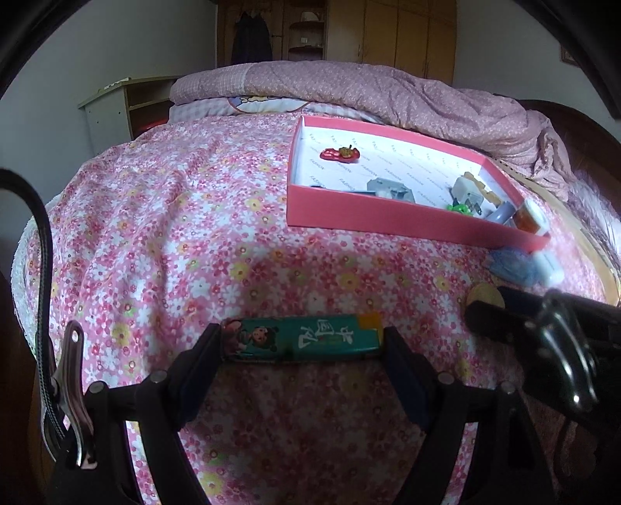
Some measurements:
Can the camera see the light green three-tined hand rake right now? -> no
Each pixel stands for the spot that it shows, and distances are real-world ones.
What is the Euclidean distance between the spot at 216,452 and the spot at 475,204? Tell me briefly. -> Roughly 10.9 inches in a straight line.
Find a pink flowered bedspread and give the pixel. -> 163,232
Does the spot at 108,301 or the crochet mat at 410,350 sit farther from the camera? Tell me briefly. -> I don't see any crochet mat in this image.
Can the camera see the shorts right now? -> no
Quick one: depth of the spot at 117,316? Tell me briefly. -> 4.0 inches from the camera.
